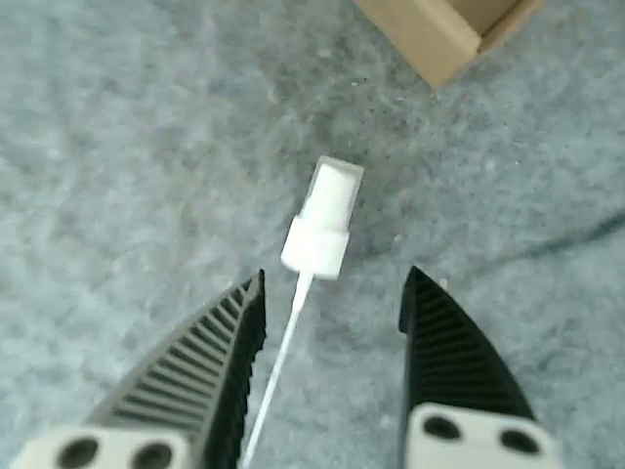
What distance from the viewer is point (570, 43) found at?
0.508ft

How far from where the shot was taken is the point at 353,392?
184 mm

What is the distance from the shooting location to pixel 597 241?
0.164 meters

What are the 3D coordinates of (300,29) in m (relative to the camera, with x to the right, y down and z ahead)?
(-0.004, -0.077, 0.163)

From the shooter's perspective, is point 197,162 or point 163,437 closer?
point 163,437

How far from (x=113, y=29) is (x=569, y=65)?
168mm

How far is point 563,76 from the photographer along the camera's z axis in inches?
6.17

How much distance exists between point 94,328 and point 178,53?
0.119m

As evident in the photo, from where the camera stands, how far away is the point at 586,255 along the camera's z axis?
165mm

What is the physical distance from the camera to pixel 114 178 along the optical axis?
179 mm

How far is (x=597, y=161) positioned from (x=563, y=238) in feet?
0.098

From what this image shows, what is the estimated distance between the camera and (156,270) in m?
0.182

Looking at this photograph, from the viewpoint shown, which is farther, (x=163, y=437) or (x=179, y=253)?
(x=179, y=253)

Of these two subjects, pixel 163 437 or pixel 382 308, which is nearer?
pixel 163 437

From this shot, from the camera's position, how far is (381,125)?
16.5 cm

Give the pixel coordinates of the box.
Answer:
(439,34)

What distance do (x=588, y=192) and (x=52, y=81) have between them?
210 mm

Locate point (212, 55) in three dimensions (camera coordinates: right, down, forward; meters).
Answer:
(-0.037, -0.069, 0.167)
